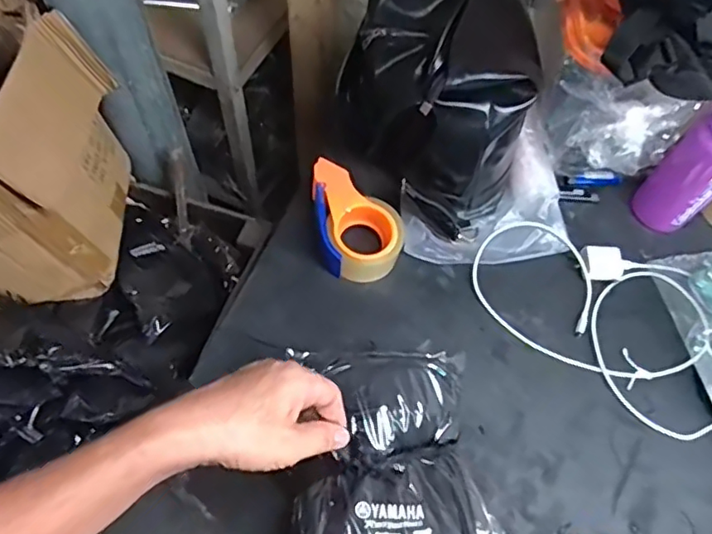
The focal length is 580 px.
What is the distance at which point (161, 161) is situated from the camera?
37.03 inches

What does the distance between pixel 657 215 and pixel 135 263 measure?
2.577 ft

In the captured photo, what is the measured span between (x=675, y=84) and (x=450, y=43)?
9.85 inches

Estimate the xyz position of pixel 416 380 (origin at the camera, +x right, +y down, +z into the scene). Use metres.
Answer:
(0.059, 0.111, 0.568)

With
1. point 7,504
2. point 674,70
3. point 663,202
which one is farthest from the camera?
point 663,202

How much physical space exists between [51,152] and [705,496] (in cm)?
84.3

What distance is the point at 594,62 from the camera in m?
0.670

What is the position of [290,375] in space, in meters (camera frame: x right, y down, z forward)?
(-0.049, 0.080, 0.429)

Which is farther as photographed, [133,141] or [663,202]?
[133,141]

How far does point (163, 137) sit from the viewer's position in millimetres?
906

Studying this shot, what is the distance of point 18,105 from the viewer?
0.617 meters

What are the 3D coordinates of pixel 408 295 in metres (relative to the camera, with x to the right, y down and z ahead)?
(0.067, 0.037, 0.744)

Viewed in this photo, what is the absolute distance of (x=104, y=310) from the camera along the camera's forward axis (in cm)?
88.2

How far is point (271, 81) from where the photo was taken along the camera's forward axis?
4.592ft

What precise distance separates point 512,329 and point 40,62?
2.077ft

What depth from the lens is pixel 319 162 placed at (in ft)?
2.443

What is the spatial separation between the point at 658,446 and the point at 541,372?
154mm

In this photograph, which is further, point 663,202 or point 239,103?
point 239,103

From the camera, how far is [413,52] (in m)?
0.688

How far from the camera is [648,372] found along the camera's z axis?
71.4cm

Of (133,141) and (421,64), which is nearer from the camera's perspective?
(421,64)

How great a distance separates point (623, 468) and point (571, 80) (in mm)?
457

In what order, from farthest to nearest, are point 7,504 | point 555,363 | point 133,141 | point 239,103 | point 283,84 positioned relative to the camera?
point 283,84 → point 239,103 → point 133,141 → point 555,363 → point 7,504
